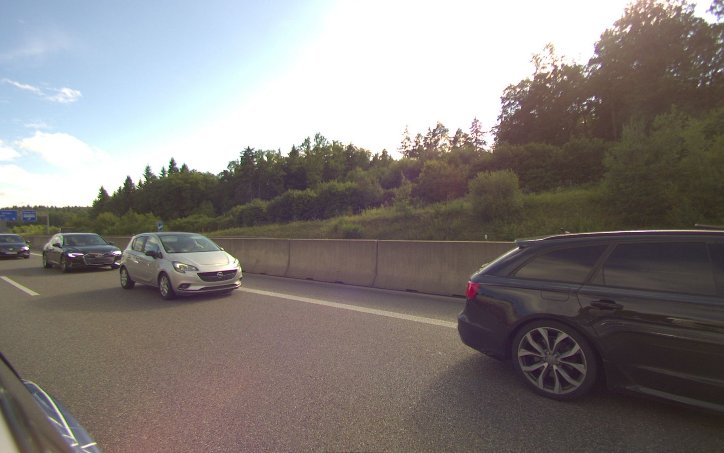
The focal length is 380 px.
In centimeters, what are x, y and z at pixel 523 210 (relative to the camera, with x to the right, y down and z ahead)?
(1322, -117, 2969)

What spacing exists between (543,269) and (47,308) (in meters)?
8.86

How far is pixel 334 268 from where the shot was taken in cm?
1050

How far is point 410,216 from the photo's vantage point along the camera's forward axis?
36.3 m

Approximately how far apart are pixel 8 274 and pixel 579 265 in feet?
60.1

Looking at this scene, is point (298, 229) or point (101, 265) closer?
point (101, 265)

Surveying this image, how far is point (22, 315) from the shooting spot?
22.7 ft

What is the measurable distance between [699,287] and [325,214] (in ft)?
166

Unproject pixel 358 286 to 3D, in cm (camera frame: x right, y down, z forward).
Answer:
(6, 153, 972)

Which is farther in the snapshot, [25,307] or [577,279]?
[25,307]

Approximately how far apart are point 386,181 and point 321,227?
95.1 ft

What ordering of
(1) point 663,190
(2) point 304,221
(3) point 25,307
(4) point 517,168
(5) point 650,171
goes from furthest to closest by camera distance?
(2) point 304,221 > (4) point 517,168 > (5) point 650,171 > (1) point 663,190 > (3) point 25,307

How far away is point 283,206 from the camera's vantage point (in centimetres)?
5718

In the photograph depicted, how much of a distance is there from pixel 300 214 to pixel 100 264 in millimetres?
40388

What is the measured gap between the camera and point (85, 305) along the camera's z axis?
25.5ft

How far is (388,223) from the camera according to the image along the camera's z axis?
3730 centimetres

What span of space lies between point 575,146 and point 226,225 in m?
57.3

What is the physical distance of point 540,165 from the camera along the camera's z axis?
37.0m

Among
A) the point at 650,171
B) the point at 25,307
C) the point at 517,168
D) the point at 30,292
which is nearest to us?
the point at 25,307

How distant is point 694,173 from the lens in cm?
2357

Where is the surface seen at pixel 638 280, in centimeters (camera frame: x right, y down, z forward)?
(256, 49, 341)

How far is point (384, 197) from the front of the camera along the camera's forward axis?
49279 millimetres

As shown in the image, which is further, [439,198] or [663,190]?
[439,198]
